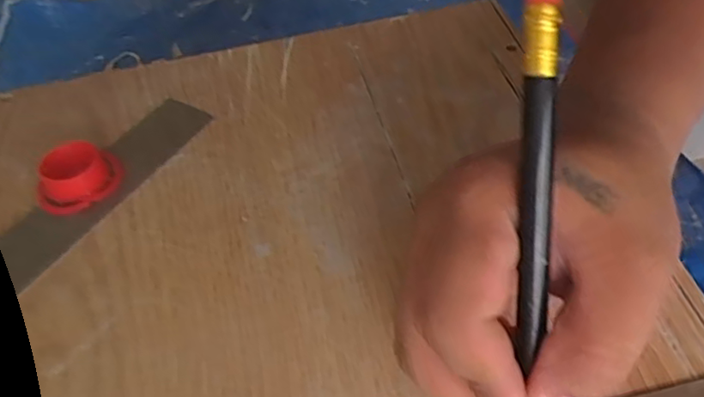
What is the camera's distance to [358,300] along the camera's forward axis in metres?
0.25

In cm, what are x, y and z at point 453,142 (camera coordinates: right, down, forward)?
(5.2, -2.9, 30.8)

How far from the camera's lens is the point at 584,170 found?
0.602 ft

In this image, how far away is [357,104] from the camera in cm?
33.4

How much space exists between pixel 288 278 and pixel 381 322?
0.152ft

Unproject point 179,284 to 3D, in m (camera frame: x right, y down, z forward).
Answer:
(-0.077, 0.038, 0.267)

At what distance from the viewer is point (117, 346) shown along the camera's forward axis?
0.25 metres

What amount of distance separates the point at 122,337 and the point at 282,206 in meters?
0.09

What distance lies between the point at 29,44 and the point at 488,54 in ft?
5.18

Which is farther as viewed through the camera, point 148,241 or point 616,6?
point 148,241

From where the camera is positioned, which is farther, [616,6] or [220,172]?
[220,172]

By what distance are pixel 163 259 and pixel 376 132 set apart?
0.411 feet

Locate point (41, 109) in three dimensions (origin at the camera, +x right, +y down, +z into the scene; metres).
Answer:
(-0.184, -0.053, 0.357)

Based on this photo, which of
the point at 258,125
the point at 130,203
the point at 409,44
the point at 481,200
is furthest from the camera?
the point at 409,44

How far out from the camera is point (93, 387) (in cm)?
23.8

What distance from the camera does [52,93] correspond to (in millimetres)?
364

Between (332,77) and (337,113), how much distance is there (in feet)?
0.10

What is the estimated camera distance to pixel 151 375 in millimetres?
240

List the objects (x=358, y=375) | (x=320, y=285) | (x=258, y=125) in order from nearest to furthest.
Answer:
(x=358, y=375)
(x=320, y=285)
(x=258, y=125)

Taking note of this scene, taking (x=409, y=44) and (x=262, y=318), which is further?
(x=409, y=44)

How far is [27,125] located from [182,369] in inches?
7.70

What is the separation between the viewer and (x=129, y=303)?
0.860ft

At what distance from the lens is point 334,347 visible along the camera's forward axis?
0.792 ft
